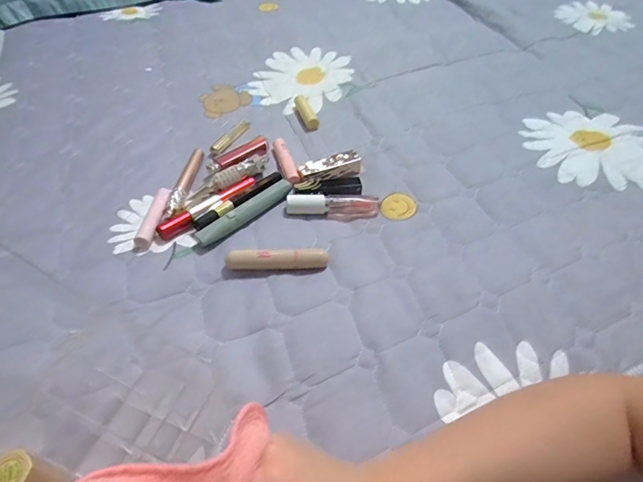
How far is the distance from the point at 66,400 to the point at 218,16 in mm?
802

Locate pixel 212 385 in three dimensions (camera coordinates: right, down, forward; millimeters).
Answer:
(-92, 121, 354)

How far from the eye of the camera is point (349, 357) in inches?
14.65

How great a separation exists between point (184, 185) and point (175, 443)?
0.29 meters

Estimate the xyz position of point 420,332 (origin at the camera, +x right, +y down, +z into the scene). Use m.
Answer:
(0.090, 0.084, 0.389)

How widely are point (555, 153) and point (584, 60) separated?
31.1 centimetres

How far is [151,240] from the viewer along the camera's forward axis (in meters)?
0.44

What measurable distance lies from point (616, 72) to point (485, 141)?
1.102ft

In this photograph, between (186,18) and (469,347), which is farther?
(186,18)

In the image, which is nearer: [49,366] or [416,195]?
[49,366]

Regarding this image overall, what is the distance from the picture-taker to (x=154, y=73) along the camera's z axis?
694 millimetres

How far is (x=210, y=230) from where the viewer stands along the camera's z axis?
1.451 ft

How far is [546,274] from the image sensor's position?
1.435 ft

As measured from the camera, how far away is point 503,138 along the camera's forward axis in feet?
1.96

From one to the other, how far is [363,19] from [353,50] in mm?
139

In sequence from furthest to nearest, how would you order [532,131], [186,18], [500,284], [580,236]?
[186,18], [532,131], [580,236], [500,284]

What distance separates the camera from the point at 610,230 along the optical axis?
18.73 inches

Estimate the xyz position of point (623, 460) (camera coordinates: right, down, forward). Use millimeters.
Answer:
(200, 146, 286)

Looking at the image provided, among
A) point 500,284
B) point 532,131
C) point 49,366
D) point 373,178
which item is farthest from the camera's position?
point 532,131

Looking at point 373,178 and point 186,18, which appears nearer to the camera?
point 373,178

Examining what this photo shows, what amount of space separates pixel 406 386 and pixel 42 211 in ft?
1.45

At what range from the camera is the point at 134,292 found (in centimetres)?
40.9

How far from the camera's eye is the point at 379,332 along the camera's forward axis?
38.6cm
